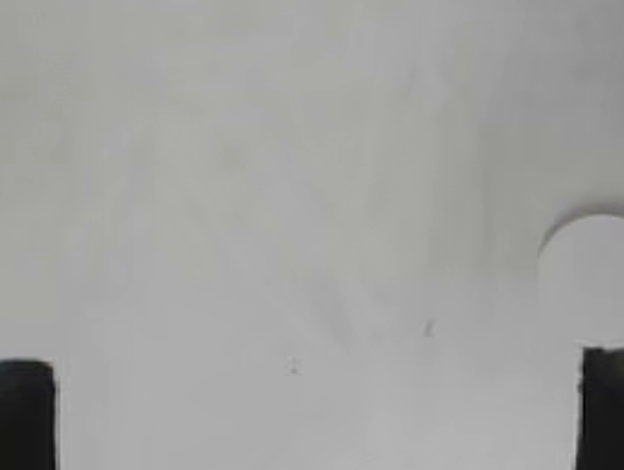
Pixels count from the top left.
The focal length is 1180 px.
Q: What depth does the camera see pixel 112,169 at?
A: The distance between the lens and pixel 112,169 is 38.5 cm.
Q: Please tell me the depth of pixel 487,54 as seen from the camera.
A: Looking through the camera, pixel 487,54 is about 35.6 cm away.
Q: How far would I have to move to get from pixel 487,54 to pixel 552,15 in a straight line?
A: Straight-line distance, pixel 487,54 to pixel 552,15: 2.2 cm.
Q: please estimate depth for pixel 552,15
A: The picture puts pixel 552,15 at a depth of 35.2 cm.
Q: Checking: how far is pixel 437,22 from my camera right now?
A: Pixel 437,22 is at a depth of 36.0 cm.
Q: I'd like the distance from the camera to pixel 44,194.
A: Pixel 44,194 is at a depth of 39.1 cm.
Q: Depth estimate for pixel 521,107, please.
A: In this image, the depth of pixel 521,107 is roughly 35.2 cm.
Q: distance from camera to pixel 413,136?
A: From the lens, pixel 413,136 is about 36.0 cm away.
